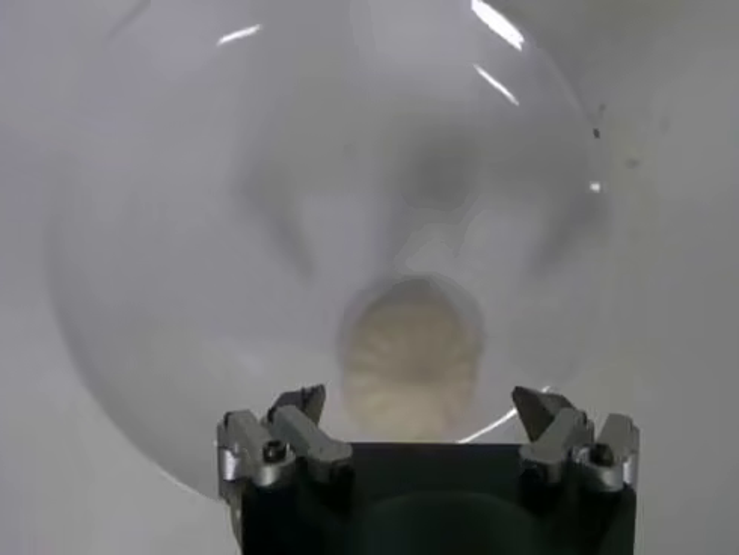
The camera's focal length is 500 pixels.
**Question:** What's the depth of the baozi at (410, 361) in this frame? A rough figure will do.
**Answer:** 30cm

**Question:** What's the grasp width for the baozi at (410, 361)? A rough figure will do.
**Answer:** 9cm

